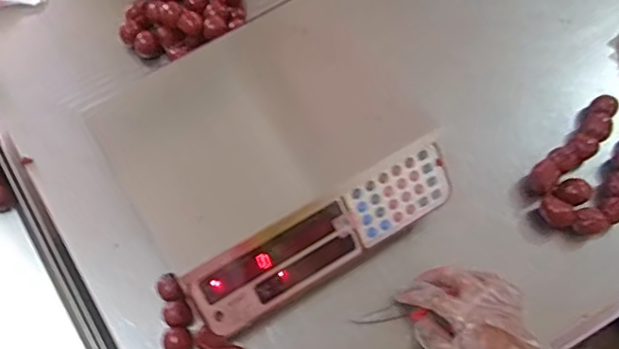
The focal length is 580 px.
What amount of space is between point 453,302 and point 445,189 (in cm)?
14.7

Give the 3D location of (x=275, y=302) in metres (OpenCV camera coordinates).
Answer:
(-0.042, 0.156, 0.690)

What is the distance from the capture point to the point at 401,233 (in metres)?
0.745

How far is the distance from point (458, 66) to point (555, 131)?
0.218m

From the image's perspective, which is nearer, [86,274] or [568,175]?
[86,274]

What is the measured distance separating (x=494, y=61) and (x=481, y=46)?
0.111 feet

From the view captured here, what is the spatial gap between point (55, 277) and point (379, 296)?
0.411 metres

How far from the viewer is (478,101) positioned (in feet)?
3.733

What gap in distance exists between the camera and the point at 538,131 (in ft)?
3.432

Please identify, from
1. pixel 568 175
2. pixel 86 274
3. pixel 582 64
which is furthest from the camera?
pixel 582 64

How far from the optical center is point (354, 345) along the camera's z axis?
2.403 feet

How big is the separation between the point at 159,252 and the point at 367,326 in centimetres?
29.0

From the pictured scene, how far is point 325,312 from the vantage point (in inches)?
28.56

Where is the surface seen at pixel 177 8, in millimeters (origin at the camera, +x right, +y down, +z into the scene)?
(-187, -228, 814)

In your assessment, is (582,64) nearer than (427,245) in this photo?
No

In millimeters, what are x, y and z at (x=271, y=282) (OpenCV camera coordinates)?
(-45, 128, 671)

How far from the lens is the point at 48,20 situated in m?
0.868

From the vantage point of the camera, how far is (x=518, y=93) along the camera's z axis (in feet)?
3.470

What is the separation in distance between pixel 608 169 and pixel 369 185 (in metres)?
0.349

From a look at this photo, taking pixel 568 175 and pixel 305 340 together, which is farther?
pixel 568 175

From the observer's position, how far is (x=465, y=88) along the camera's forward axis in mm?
1157

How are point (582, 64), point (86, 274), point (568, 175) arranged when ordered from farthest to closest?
1. point (582, 64)
2. point (568, 175)
3. point (86, 274)

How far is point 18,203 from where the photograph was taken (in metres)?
0.711
